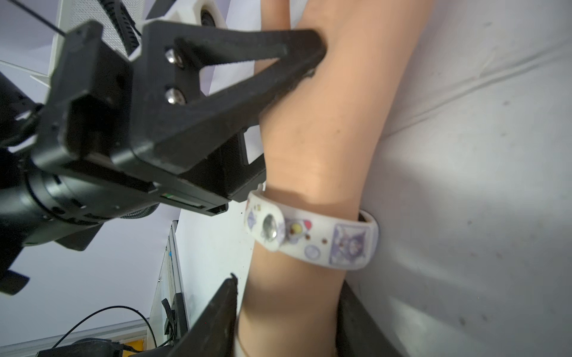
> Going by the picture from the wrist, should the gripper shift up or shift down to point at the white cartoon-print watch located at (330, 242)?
up
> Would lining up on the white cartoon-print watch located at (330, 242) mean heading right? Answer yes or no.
yes
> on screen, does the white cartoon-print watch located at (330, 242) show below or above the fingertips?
above
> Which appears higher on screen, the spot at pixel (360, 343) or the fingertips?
the fingertips
